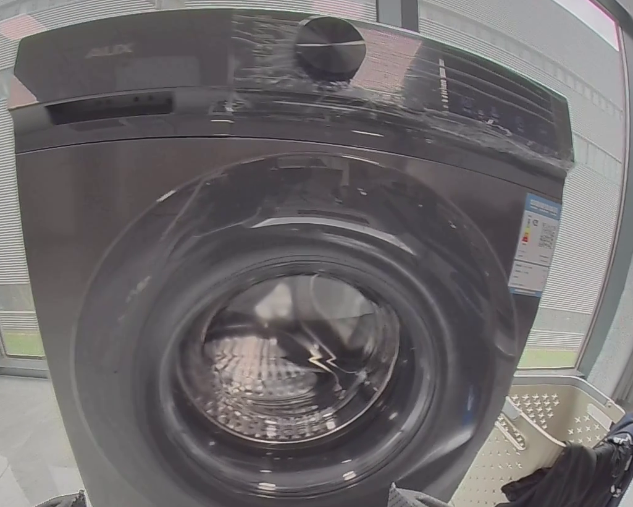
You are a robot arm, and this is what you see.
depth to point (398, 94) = 11.0 inches
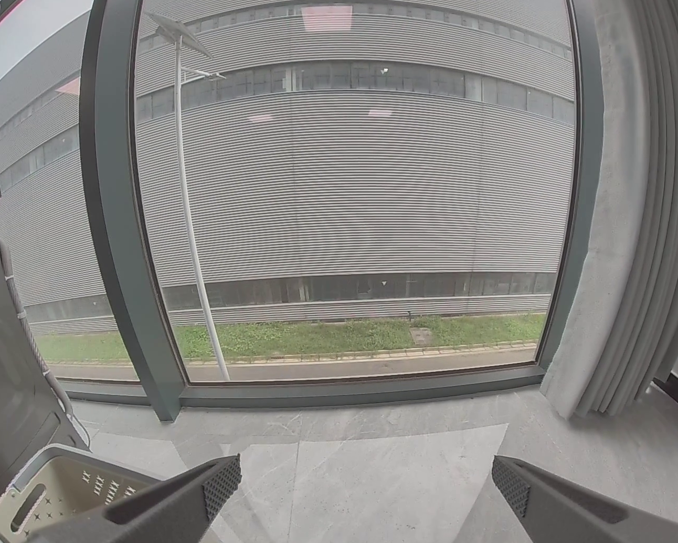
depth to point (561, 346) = 27.4 inches
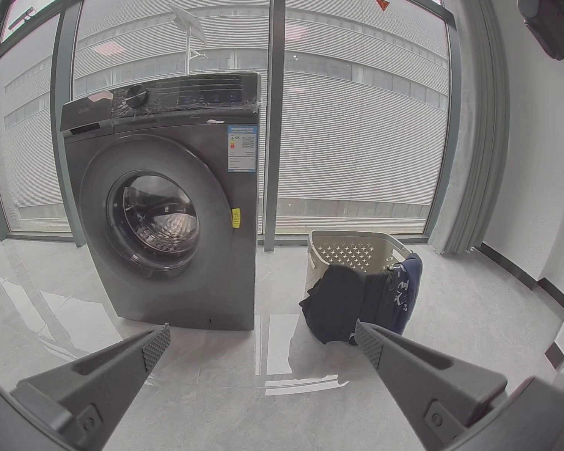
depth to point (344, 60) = 39.9 inches
